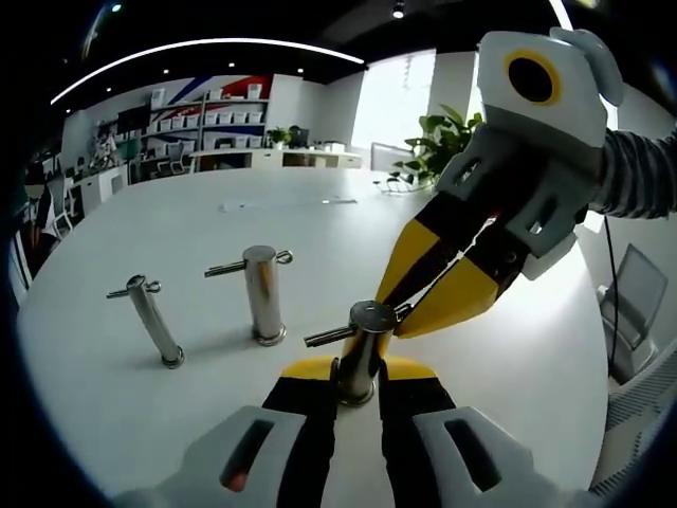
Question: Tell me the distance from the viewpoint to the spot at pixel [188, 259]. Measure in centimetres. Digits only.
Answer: 20.2

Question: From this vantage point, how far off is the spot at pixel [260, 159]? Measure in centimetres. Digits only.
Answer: 238.0

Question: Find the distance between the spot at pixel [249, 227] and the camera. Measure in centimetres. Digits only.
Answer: 30.0

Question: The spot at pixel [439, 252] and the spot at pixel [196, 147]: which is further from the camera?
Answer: spot at pixel [196, 147]

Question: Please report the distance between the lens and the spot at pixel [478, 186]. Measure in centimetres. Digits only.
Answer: 9.5

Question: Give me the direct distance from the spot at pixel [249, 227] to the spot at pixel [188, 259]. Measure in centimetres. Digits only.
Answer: 11.4

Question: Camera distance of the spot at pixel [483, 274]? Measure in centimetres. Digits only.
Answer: 8.0

